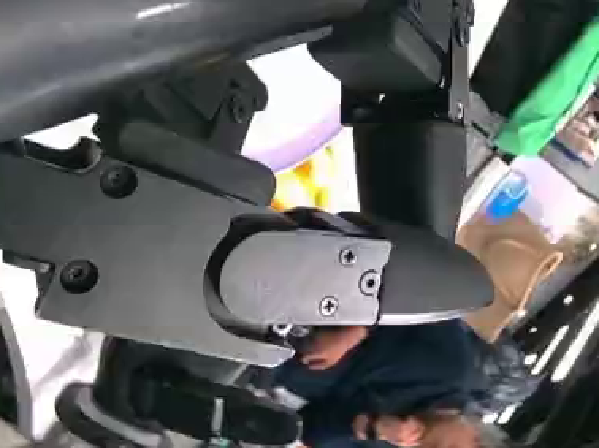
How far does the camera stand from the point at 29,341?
360 millimetres

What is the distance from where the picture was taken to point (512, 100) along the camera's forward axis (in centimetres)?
96.7

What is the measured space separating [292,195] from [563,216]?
5103 mm

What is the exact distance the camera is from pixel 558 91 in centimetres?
90.7

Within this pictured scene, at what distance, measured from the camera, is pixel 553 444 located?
4489 millimetres

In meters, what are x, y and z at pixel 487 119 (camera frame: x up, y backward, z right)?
(0.175, -1.010, 0.314)

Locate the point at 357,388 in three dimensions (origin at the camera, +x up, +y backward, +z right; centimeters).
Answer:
(-41.5, -160.0, 14.8)

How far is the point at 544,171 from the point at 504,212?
3900mm

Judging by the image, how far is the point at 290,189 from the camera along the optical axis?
1.457 ft

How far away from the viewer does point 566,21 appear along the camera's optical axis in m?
0.835

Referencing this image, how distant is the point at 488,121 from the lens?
39.78 inches

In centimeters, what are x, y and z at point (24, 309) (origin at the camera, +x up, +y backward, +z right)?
(-4.2, -33.4, -13.6)

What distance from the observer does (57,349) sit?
393 millimetres

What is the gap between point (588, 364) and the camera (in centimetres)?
460.5

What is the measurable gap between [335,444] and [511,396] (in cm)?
51.8

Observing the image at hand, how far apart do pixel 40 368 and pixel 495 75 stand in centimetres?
79.1

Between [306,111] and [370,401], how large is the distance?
1.299m
